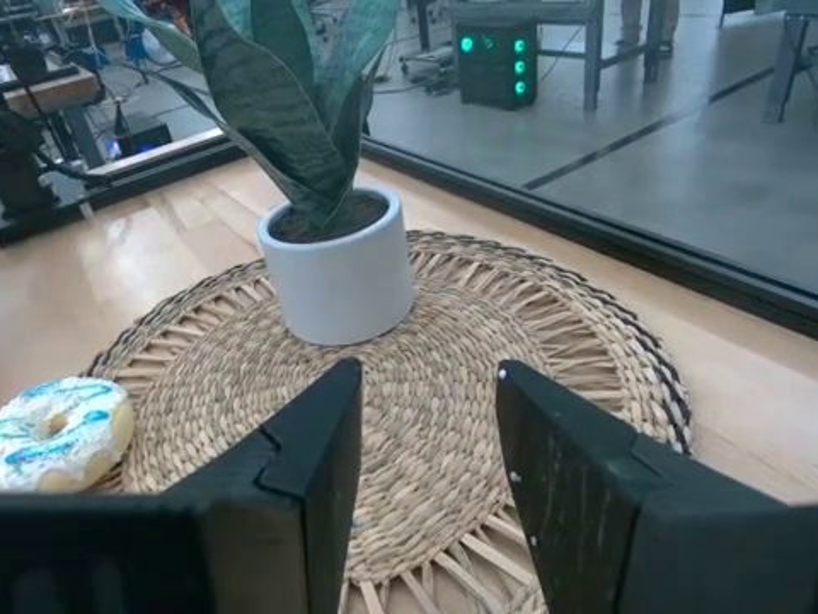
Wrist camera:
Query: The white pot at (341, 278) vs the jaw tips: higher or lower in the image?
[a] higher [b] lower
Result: a
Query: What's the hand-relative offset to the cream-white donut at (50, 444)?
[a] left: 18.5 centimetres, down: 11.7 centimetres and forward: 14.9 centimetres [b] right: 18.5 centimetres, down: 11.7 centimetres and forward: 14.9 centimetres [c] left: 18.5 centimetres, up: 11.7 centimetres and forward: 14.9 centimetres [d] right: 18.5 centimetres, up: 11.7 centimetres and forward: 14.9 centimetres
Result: a
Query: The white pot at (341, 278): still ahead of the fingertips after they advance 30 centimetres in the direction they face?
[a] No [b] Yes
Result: a
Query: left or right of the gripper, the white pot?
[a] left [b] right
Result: a
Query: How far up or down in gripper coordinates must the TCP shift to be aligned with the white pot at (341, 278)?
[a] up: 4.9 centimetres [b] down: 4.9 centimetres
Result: b
